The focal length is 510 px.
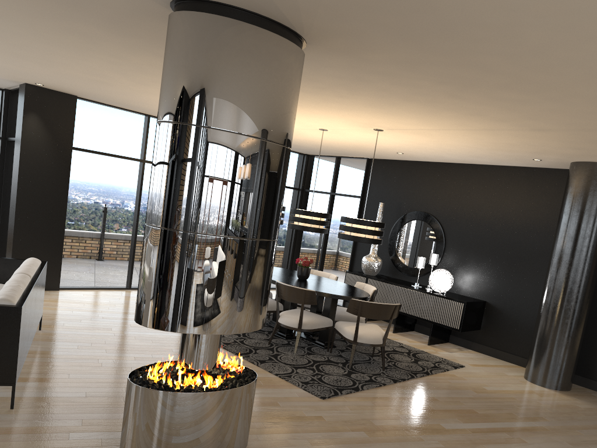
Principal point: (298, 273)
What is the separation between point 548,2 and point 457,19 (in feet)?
1.45

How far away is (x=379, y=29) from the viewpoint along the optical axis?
2.81 meters

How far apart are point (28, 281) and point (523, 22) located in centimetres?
400

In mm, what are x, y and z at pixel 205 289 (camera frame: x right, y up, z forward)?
(-544, -95, 3009)

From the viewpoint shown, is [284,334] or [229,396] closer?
[229,396]

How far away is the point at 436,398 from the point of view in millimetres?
5294

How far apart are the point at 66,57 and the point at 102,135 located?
2867mm

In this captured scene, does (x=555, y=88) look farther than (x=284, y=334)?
No

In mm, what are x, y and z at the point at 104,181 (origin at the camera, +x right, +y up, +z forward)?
(-2887, 1360, 7641)

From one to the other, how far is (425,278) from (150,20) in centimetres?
609

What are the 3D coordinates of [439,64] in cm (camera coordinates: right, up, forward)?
(89, 132, 325)

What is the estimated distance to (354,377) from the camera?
217 inches

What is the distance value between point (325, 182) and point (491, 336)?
4240 millimetres

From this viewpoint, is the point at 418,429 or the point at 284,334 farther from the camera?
the point at 284,334

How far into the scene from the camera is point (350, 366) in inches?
228

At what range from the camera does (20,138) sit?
6727 millimetres

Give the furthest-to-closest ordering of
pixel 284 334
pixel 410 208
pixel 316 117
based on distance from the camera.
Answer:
pixel 410 208 → pixel 284 334 → pixel 316 117

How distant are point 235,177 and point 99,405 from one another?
2.18 meters

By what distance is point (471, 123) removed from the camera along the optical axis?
4.89m

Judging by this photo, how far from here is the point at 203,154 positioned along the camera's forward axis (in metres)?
2.88

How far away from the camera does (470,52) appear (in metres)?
2.95

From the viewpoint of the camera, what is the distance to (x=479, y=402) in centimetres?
536

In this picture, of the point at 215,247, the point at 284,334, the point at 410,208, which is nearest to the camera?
the point at 215,247
